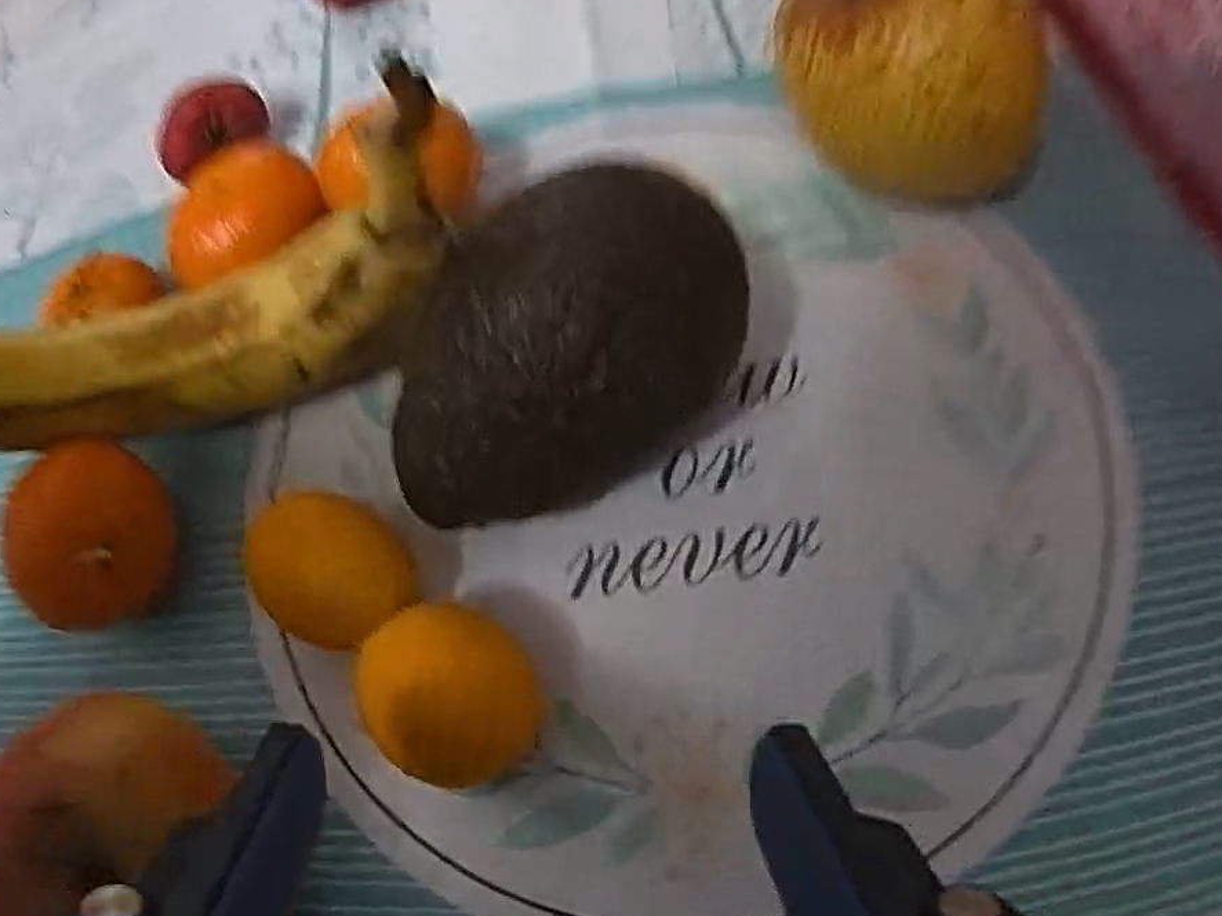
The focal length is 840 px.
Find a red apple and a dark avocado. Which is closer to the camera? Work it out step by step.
Red apple: pixel (215, 112), depth ≈ 21.5 cm
Dark avocado: pixel (584, 317), depth ≈ 14.0 cm
Comparison: 14.0 < 21.5
Answer: dark avocado
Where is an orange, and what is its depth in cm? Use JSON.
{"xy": [86, 523], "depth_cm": 16.4}
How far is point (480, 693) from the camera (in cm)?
14.6
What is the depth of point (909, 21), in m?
0.139
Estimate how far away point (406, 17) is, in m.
0.249
